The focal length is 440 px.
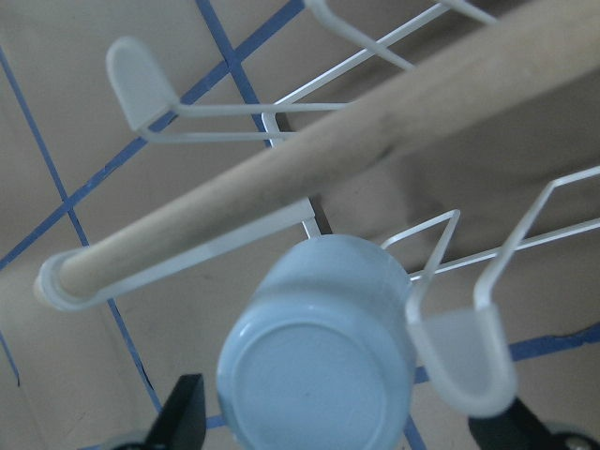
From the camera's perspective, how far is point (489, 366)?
3.87 inches

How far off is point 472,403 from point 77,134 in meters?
0.401

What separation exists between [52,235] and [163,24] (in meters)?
0.254

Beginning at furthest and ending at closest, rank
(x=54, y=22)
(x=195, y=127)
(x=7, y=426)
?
1. (x=7, y=426)
2. (x=54, y=22)
3. (x=195, y=127)

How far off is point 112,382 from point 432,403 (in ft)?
1.077

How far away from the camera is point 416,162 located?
0.250 m

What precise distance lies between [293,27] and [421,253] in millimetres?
159

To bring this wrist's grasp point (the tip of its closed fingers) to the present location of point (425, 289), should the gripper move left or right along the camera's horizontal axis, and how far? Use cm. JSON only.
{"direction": "right", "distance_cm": 6.0}

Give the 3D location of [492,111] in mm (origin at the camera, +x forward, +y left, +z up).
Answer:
(71, -31, 19)

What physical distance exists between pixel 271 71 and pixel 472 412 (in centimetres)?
24.1

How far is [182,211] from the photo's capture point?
0.107 meters

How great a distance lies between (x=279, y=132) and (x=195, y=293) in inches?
6.20

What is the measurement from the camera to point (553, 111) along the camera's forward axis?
0.695 ft

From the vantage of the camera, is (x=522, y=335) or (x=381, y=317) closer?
(x=381, y=317)

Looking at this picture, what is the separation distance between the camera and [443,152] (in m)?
0.241

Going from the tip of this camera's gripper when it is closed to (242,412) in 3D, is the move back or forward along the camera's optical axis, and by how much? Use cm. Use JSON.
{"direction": "back", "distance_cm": 3.1}

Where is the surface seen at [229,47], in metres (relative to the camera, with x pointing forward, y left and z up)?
(0.297, 0.050, 0.121)

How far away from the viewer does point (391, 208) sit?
0.860ft

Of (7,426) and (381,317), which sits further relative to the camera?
(7,426)

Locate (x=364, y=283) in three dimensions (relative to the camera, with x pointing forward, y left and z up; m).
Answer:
(0.142, -0.020, -0.019)

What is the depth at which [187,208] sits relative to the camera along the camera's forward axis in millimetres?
106

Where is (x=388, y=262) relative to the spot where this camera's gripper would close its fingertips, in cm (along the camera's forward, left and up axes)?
(1.9, -2.4, 4.2)

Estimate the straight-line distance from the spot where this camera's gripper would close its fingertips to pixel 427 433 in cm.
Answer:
15.7

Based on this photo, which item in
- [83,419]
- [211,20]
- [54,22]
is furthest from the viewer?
[83,419]

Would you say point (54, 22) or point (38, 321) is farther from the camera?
point (38, 321)

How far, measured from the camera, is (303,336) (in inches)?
4.94

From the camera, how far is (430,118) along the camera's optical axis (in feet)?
0.245
